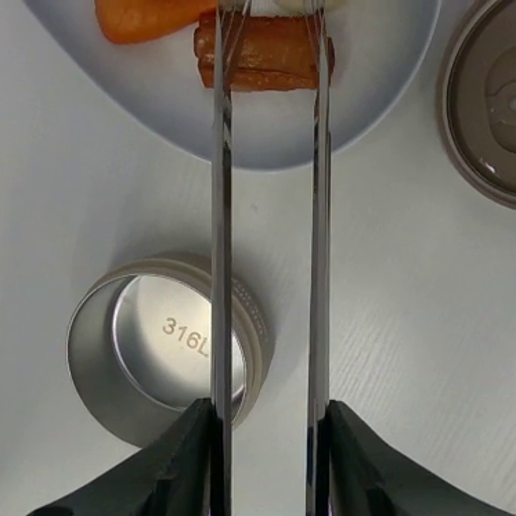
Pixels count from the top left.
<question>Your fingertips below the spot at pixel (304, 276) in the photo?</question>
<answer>Yes.</answer>
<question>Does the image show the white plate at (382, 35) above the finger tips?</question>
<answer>Yes.</answer>
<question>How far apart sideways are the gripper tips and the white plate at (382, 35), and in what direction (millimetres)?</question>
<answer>Right by 55 millimetres.</answer>
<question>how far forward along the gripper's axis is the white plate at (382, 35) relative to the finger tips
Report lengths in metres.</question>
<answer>0.199 metres.</answer>
